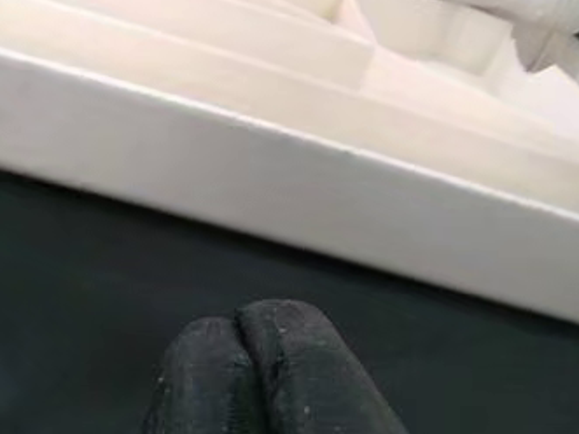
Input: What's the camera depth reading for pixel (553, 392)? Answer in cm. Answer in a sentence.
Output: From the lens, pixel (553, 392) is about 16.6 cm away.
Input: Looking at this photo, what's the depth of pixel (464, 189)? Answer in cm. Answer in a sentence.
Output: The z-distance from the camera to pixel (464, 189) is 16.3 cm.
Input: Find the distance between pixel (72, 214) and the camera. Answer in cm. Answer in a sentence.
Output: The depth of pixel (72, 214) is 15.4 cm.
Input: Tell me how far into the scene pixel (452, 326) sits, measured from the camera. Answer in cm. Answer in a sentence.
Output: The depth at pixel (452, 326) is 17.2 cm.
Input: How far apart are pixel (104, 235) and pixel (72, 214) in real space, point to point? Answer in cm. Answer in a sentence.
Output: The estimated distance from pixel (72, 214) to pixel (104, 235) is 0.9 cm.
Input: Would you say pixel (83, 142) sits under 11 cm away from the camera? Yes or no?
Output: No
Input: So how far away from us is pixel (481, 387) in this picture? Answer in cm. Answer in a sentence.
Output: The picture puts pixel (481, 387) at a depth of 15.8 cm.
